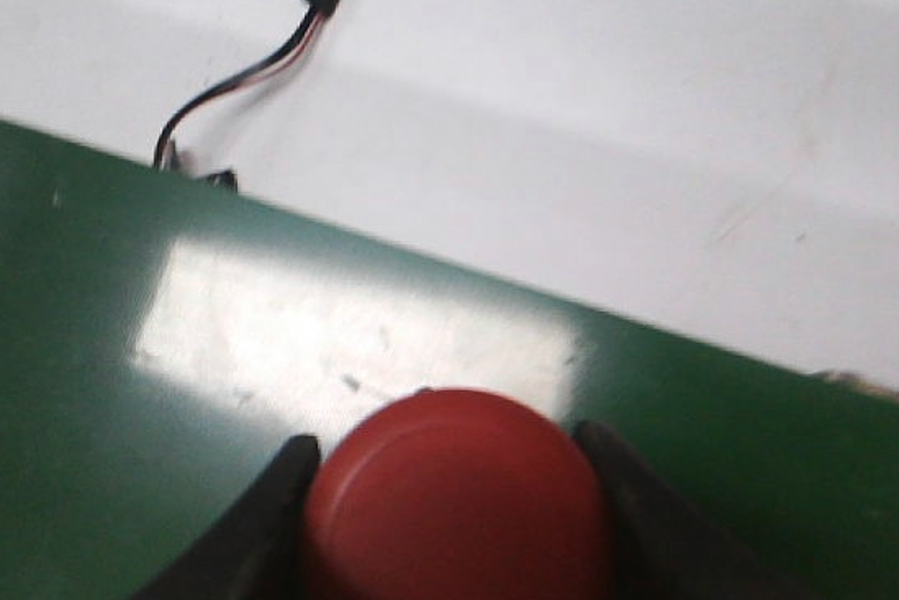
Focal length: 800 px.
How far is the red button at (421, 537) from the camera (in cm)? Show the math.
Actual size ≈ 3.4 cm
Edge pixels: (303, 537), (609, 537)
Apparent size = 609 - 303 = 306 px
Distance from the camera = focal length · actual size / apparent size = 800 · 3.4 / 306 = 8.9 cm
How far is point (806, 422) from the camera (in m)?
0.198
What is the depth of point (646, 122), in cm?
29.6
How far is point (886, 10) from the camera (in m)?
0.298
